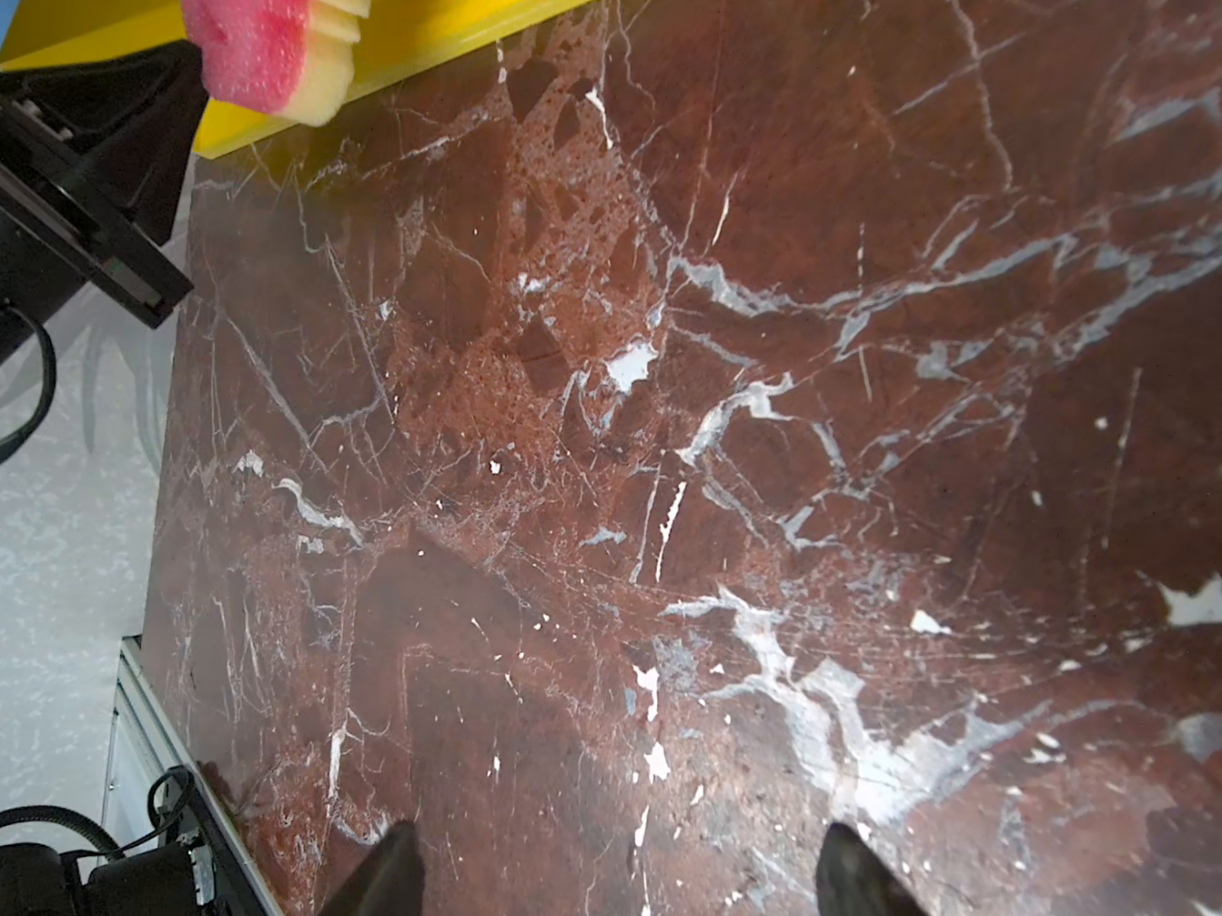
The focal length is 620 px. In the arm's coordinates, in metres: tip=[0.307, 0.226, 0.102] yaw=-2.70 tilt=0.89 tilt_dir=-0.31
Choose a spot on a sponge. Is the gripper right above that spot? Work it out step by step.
Sponge: at (273, 6)
Going straight down, the gripper lands at: (837, 724)
Gap right in the picture ≈ -0.188 m
Gap up in the picture ≈ 0.250 m
Picture right, in the arm's axes = (cos(yaw), sin(yaw)) = (cos(-2.70), sin(-2.70)) = (-0.904, -0.427)
Picture up, in the arm's axes = (-sin(yaw), cos(yaw)) = (0.427, -0.904)
Move = gap right × picture right + gap up × picture up = -0.188 × (-0.904, -0.427) + 0.250 × (0.427, -0.904) = (0.277, -0.146) m
Goal = tip + move = (0.307, 0.226) + (0.277, -0.146) = (0.584, 0.080) m
Length of the move = √(0.277² + (-0.146)²) = 0.313 m
Lined up (within 0.02 m)? 0.313 ≥ 0.02, so no
